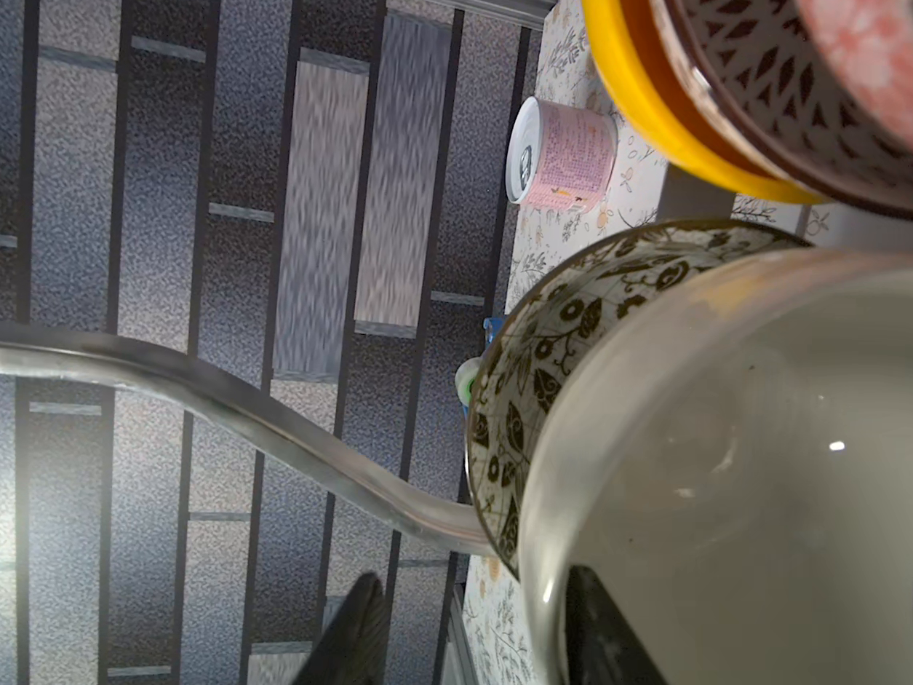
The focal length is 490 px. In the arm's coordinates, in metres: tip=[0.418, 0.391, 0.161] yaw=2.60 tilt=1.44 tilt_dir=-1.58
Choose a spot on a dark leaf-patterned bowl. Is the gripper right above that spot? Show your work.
Dark leaf-patterned bowl: pixel (639, 262)
Going straight down, the gripper lands at: (873, 610)
Gap right in the picture ≈ 0.016 m, after correcting for the viewing angle (in raw pixels, the point is left of the landing spot)
Gap up in the picture ≈ 0.073 m
Picture right, in the arm's axes = (cos(yaw), sin(yaw)) = (cos(2.60), sin(2.60)) = (-0.857, 0.516)
Picture up, in the arm's axes = (-sin(yaw), cos(yaw)) = (-0.516, -0.857)
Move = gap right × picture right + gap up × picture up = 0.016 × (-0.857, 0.516) + 0.073 × (-0.516, -0.857) = (-0.051, -0.054) m
Target = tip + move = (0.418, 0.391) + (-0.051, -0.054) = (0.367, 0.337) m
Distance to move = √((-0.051)² + (-0.054)²) = 0.074 m
Lined up (within 0.02 m)? 0.074 ≥ 0.02, so no
